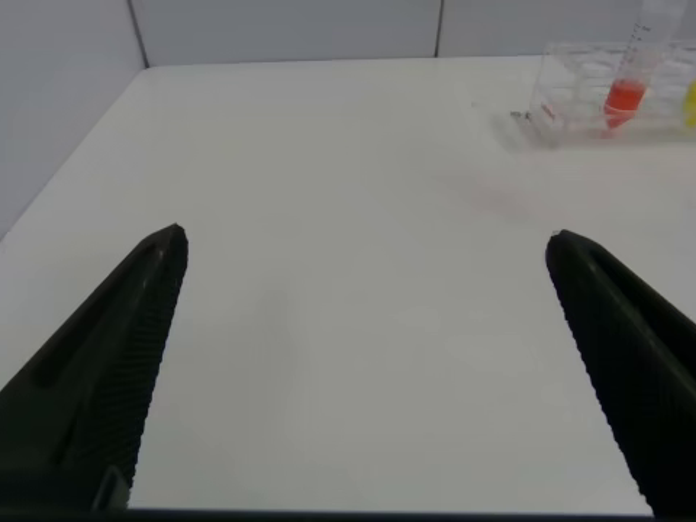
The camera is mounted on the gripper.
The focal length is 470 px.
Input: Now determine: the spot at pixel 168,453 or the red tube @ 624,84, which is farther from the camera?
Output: That's the red tube @ 624,84.
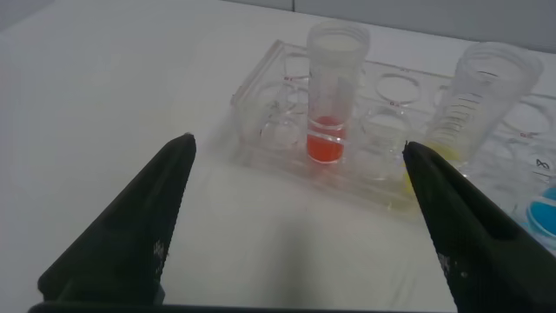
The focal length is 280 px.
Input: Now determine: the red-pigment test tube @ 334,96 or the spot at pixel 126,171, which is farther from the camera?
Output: That's the spot at pixel 126,171.
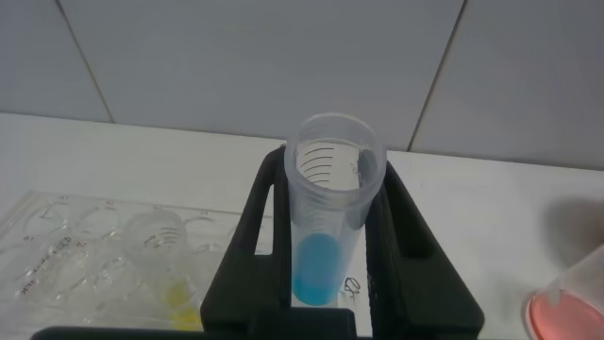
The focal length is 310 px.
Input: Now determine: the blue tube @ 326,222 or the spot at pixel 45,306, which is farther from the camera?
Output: That's the spot at pixel 45,306.
